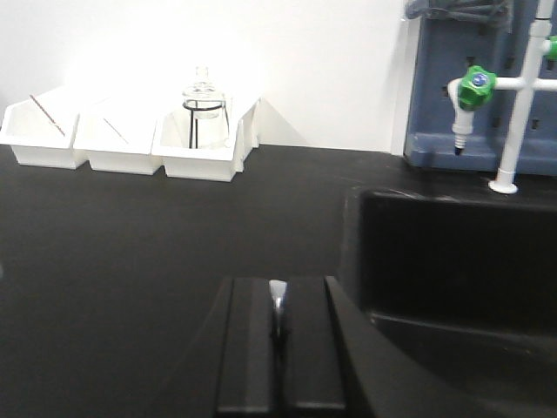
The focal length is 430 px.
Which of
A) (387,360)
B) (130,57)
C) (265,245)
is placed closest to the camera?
(387,360)

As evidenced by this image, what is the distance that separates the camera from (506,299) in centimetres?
77.3

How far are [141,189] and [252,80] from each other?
337mm

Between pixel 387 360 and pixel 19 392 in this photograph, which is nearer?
pixel 387 360

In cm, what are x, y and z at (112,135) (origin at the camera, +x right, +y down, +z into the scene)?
(-34.4, -12.3, 89.1)

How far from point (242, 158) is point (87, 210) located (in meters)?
0.293

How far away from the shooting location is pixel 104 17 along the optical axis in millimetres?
921

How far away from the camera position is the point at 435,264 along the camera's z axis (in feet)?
2.526

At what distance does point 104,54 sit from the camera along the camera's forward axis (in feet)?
3.148

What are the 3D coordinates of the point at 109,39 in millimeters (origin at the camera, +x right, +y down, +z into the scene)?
(-370, -338, 941)

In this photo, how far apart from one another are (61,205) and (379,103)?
62.7 centimetres

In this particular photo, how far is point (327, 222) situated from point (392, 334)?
0.264 metres

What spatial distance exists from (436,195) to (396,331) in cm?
26.2

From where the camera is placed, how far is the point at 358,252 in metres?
0.589

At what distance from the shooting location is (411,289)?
2.638 feet

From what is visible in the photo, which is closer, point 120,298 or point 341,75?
point 120,298

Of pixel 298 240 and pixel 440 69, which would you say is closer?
pixel 298 240

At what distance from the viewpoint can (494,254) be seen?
0.741 meters

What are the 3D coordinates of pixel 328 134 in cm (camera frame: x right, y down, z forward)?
(10.6, -13.3, 94.2)

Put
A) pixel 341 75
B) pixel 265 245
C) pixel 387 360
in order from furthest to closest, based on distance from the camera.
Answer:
pixel 341 75, pixel 265 245, pixel 387 360

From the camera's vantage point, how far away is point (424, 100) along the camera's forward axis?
0.840 meters

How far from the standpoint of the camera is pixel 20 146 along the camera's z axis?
84.2 cm

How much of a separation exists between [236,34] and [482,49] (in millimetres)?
470
